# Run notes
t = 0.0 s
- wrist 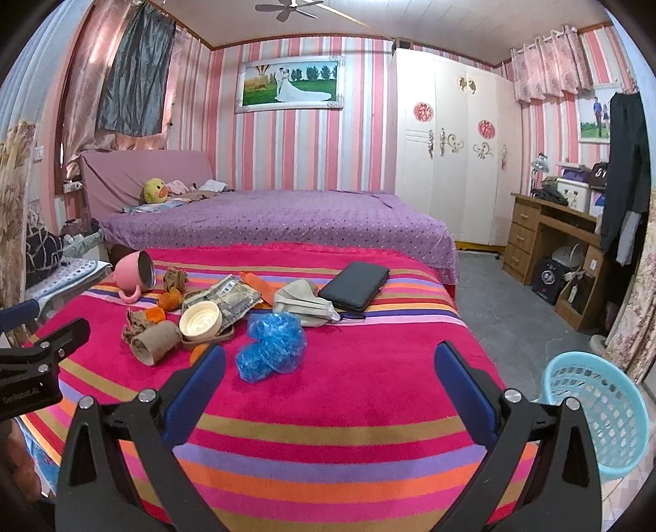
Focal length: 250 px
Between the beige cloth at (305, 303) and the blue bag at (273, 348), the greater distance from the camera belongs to the beige cloth.
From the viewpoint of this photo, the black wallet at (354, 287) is 41.0 centimetres away.
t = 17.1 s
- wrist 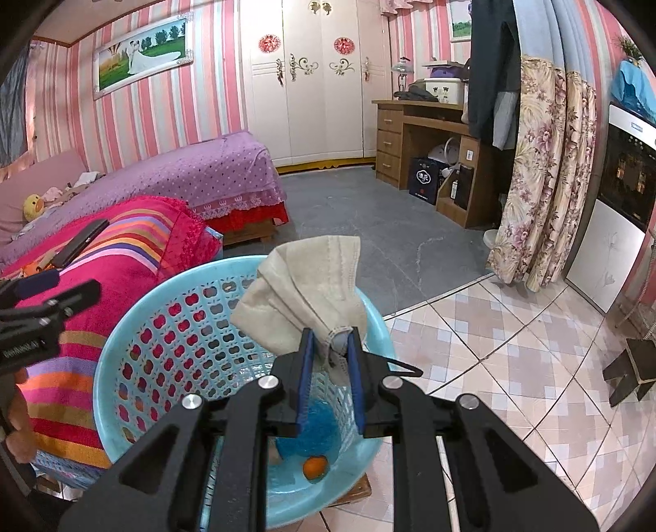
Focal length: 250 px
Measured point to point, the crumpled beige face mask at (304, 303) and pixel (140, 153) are 328.4 centimetres apart.
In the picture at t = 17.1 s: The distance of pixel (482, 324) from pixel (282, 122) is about 230.9 centimetres.
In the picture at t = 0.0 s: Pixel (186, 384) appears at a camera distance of 7.4 centimetres.
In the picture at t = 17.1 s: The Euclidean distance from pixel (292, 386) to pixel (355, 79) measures 282.7 centimetres.
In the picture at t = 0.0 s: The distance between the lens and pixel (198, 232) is 112.2 centimetres.
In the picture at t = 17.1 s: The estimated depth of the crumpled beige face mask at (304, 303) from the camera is 13.4 centimetres.
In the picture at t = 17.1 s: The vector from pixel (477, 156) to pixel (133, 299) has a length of 152.4 centimetres.
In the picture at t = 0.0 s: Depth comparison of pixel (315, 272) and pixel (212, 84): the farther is pixel (212, 84).
